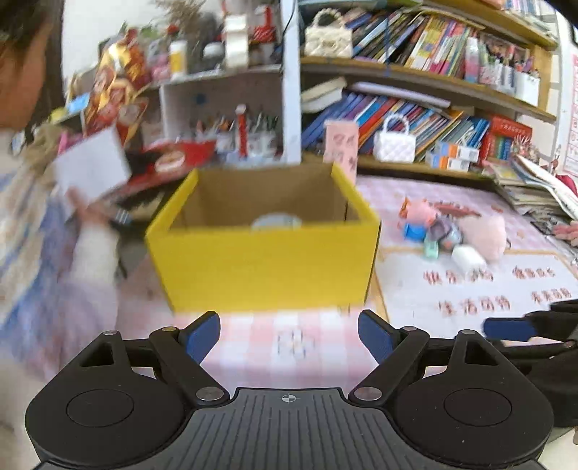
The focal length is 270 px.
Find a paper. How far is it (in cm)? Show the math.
Position in the image: (342, 134)
Edges: (324, 150), (357, 151)
Size in the image = √((357 - 324)² + (151 - 150)²) = 33 px
True size ≈ 7.5 cm
Depth = focal length · true size / size in the image = 270 · 7.5 / 33 = 61.4 cm
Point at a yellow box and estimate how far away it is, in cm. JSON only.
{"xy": [211, 261], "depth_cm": 26.2}
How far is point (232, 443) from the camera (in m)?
0.043
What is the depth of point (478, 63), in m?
0.507
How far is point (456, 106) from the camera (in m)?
0.674
